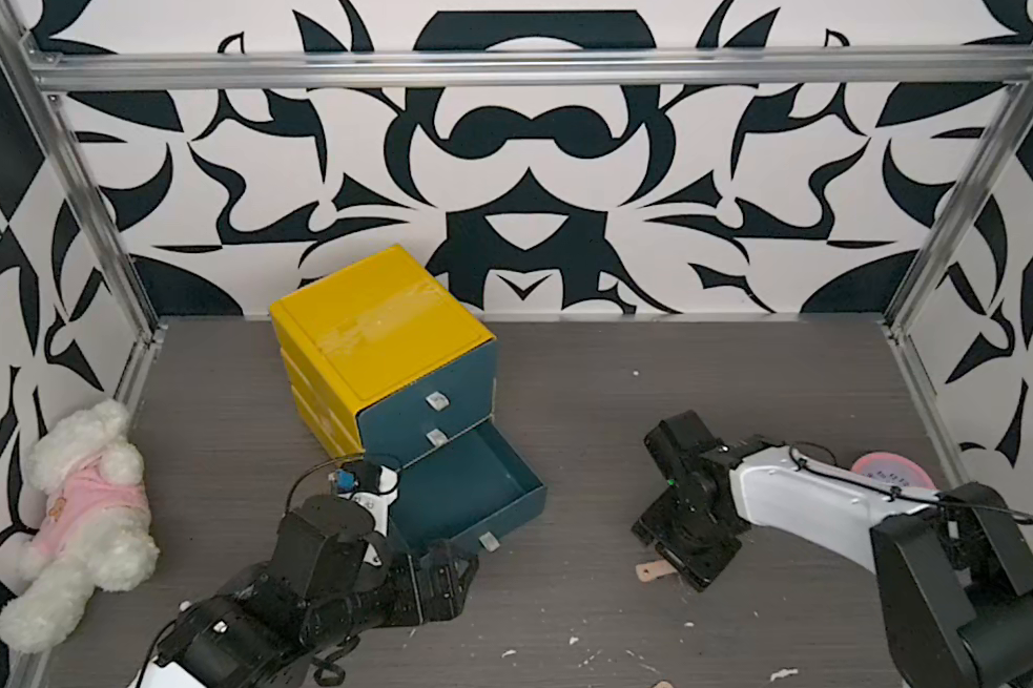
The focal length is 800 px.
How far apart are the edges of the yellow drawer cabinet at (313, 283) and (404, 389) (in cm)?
19.2
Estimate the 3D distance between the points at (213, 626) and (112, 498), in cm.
44.8
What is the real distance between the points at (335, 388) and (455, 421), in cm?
19.1
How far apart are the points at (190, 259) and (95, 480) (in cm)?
39.0
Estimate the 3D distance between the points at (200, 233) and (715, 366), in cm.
78.1
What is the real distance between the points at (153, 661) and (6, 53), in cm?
76.2
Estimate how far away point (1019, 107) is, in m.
0.97
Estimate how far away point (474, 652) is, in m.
0.90
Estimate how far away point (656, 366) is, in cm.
120.9
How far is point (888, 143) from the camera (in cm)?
105.0
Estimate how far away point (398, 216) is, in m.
1.13
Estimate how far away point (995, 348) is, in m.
1.05
